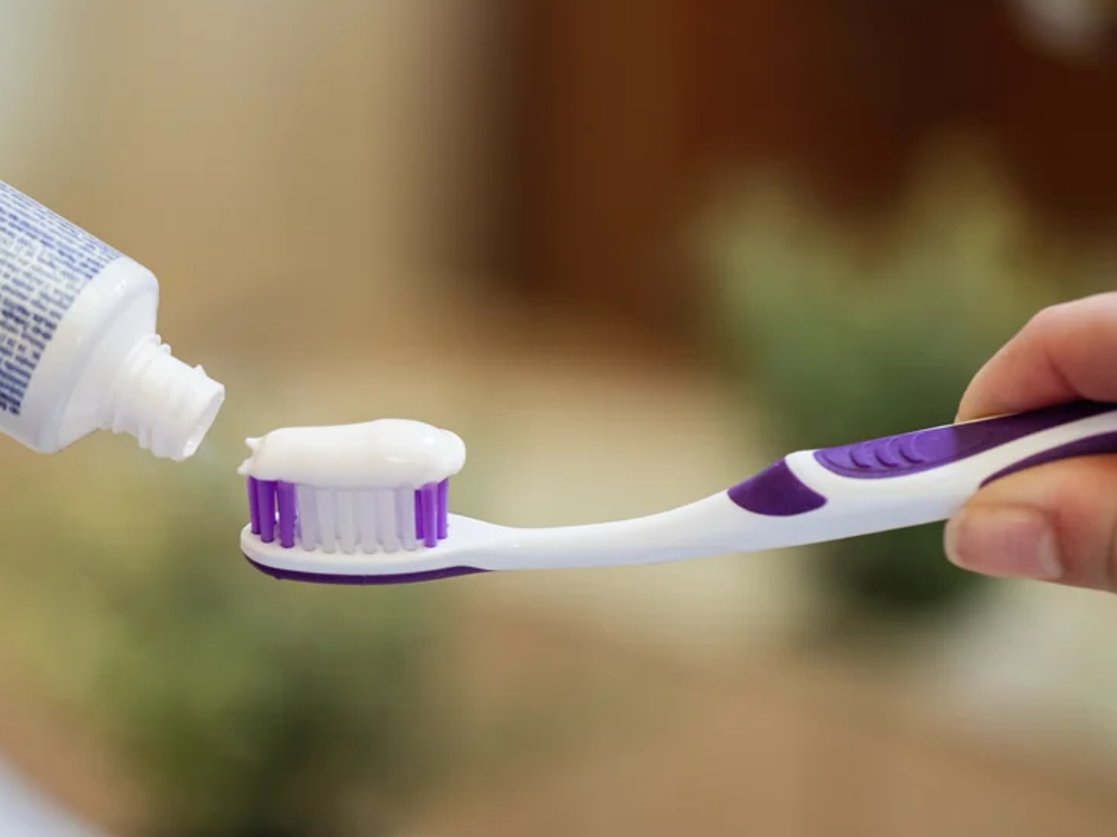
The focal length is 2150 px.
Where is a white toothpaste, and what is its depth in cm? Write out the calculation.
Position in the image: (357, 456)
Edges: (240, 467), (462, 453)
Size in pixels = √((462 − 240)² + (467 − 453)²) = 222 px
Physical size ≈ 2.9 cm
Distance = focal length × physical size ÷ size in pixels = 2150 × 2.9 ÷ 222 = 28.1 cm
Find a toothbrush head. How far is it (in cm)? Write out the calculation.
Position in the image: (354, 504)
Edges: (249, 504), (476, 524)
Size in pixels = √((476 − 249)² + (524 − 504)²) = 228 px
Physical size ≈ 3.0 cm
Distance = focal length × physical size ÷ size in pixels = 2150 × 3.0 ÷ 228 = 28.3 cm
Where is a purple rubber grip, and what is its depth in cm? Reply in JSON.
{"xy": [952, 442], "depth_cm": 27.2}
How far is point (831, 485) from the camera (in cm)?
27.0
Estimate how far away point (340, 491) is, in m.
0.280
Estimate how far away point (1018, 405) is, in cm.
27.9
